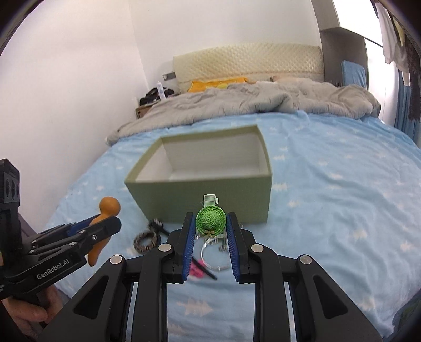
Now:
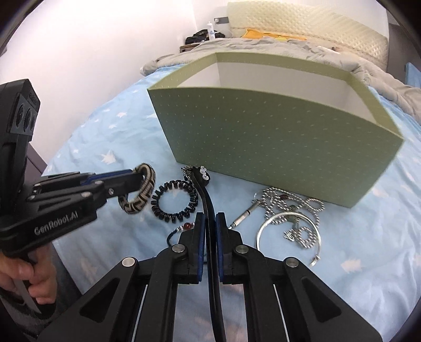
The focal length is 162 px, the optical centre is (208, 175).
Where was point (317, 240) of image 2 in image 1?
hidden
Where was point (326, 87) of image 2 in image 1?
[241, 143]
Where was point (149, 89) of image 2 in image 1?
[125, 182]
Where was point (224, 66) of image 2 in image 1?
[169, 147]
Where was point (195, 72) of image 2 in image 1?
[149, 158]
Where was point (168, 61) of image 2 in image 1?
[127, 131]
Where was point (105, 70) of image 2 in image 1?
[73, 140]
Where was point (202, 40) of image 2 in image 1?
[154, 100]
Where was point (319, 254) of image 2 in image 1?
hidden
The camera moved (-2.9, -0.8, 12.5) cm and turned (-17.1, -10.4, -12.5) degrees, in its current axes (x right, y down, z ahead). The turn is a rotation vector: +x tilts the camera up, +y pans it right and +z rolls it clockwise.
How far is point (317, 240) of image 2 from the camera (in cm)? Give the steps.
Same point in image 1: hidden, so can't triangulate
Depth by eye ≈ 12.1 cm
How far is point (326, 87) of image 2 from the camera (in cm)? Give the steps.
Same point in image 1: (241, 143)
Lens distortion: too large to triangulate
Depth by eye ≈ 17.6 cm
